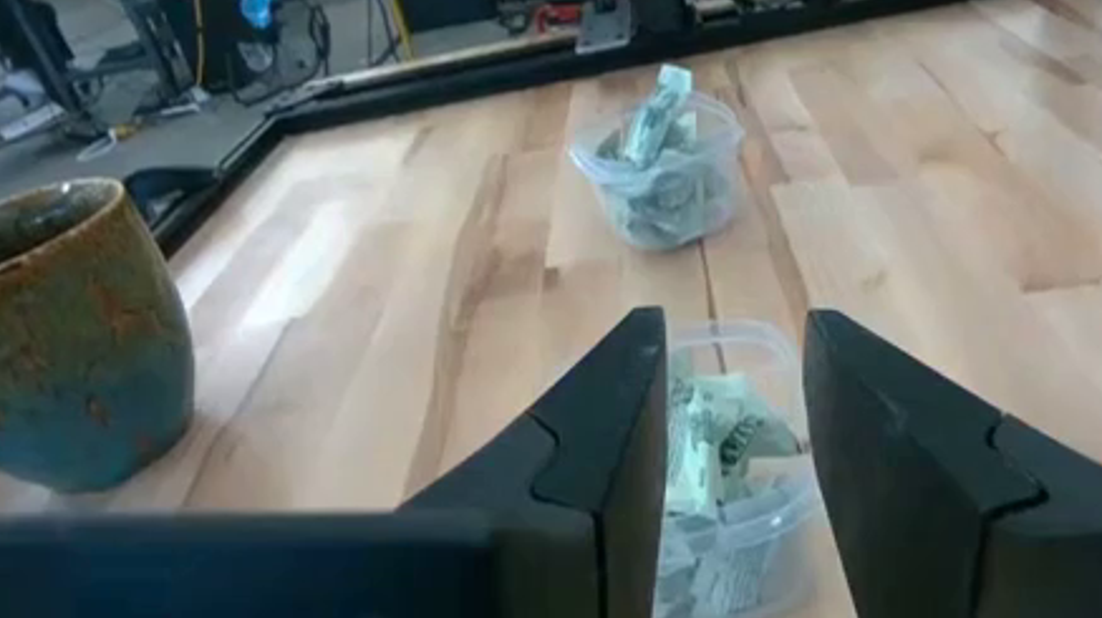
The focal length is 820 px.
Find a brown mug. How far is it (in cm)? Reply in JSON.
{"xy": [18, 329], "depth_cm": 29.6}
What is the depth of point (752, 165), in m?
0.481
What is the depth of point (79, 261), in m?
0.306
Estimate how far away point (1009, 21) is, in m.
0.599
